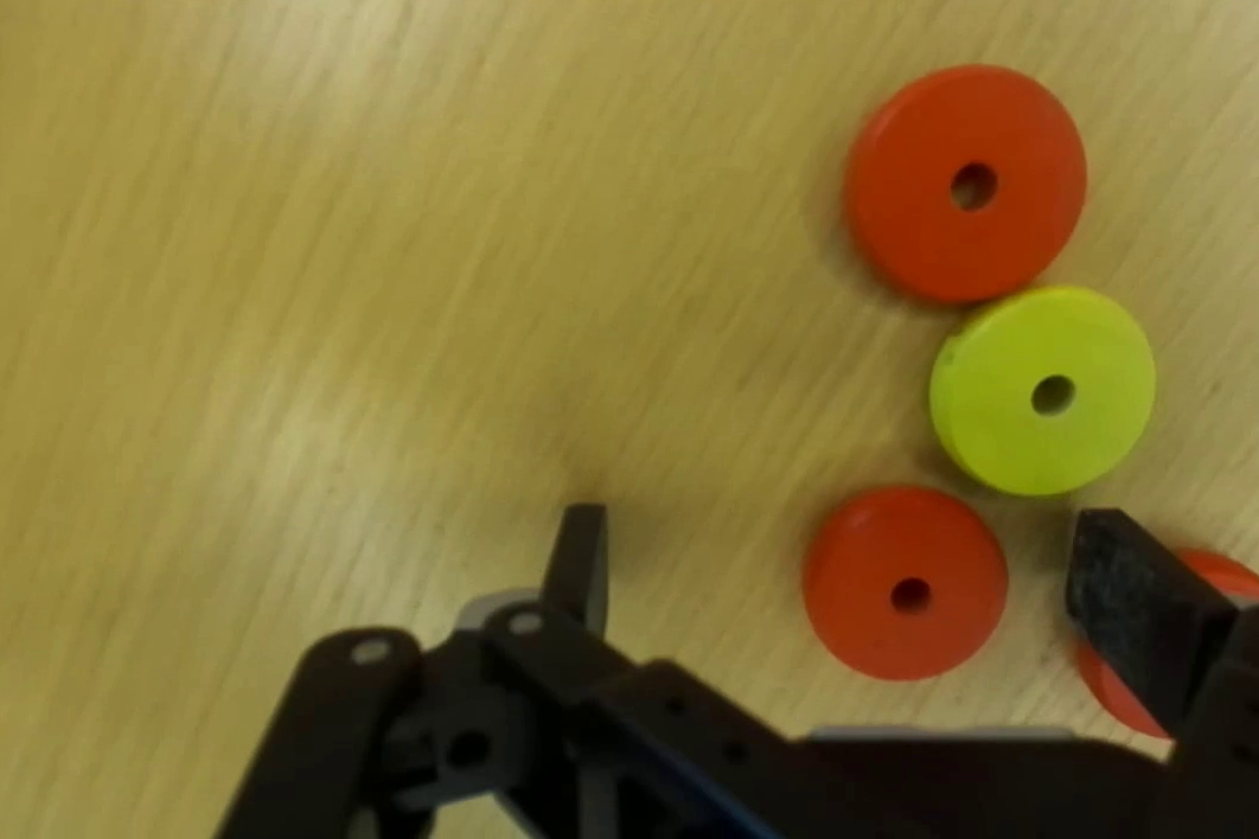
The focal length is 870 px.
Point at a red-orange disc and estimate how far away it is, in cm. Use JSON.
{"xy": [903, 576], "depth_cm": 15.5}
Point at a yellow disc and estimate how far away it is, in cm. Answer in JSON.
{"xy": [1040, 386], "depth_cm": 15.0}
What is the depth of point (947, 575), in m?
0.155
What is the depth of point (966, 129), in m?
0.131
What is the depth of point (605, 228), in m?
0.145
